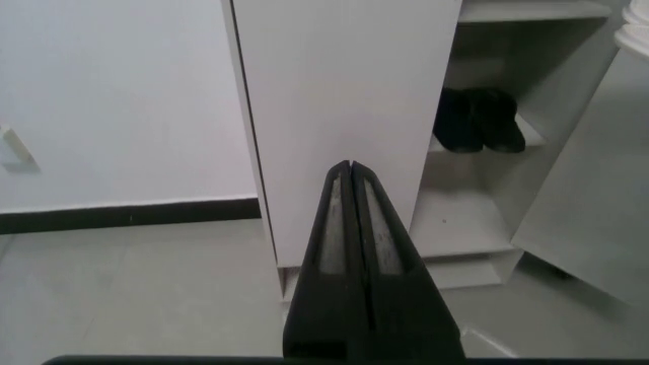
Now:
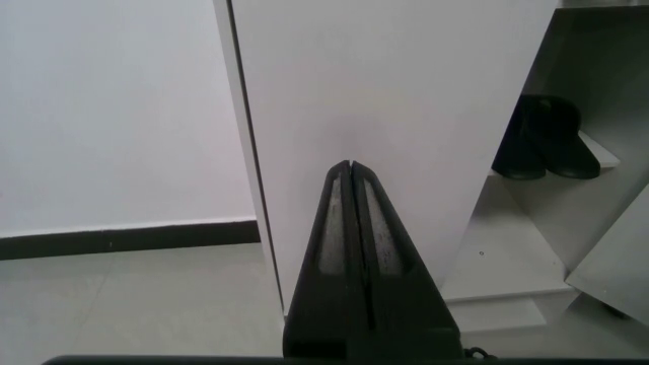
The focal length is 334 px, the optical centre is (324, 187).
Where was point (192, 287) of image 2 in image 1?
[202, 254]
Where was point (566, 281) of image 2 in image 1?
[511, 242]
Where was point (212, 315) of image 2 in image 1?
[219, 276]
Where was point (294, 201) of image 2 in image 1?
[284, 164]
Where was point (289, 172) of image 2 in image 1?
[280, 142]
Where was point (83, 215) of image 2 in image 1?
[109, 193]
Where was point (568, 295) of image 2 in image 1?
[515, 255]
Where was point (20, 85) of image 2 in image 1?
[65, 82]
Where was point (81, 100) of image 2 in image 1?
[113, 94]
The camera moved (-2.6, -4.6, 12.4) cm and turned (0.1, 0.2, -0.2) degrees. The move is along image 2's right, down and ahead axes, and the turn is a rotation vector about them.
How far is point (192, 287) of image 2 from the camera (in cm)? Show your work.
Same point in image 1: (202, 254)
Lens distortion: small
With the camera's turn undone = (202, 254) rotated by (-0.1, -0.2, 0.2) degrees = (200, 254)
Disparity in y = 254 − 287 = -33 px
Pixels from centre = 254 − 187 = 67 px
Depth = (focal length × move down − pixels from centre × move ahead) / disparity = (334 × (-4.6) − 67 × 12.4) / (-33) = (-1536.4 − 830.8) / (-33) = -2367.2 / (-33) = 71.7 cm
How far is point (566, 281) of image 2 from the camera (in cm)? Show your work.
Same point in image 1: (511, 242)
Lens distortion: small
With the camera's turn undone = (511, 242) rotated by (-0.1, -0.2, 0.2) degrees = (509, 243)
Disparity in x = 509 − 566 = -57 px
Pixels from centre = 509 − 324 = 185 px
Depth = (focal length × move right − pixels from centre × move ahead) / disparity = (334 × (-2.6) − 185 × 12.4) / (-57) = (-868.4 − 2294) / (-57) = -3162.4 / (-57) = 55.5 cm
